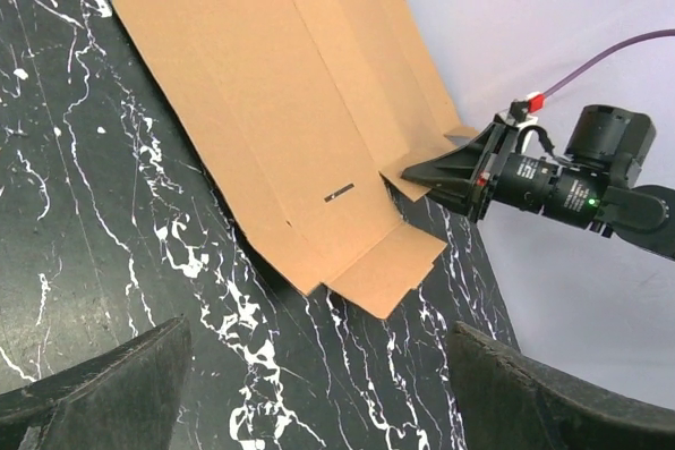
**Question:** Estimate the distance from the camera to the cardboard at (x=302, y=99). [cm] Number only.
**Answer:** 44.5

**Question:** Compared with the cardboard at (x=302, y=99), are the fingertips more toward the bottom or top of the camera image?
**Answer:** bottom

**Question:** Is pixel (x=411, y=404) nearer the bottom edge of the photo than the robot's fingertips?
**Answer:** yes

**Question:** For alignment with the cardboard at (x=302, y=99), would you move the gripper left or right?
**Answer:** left

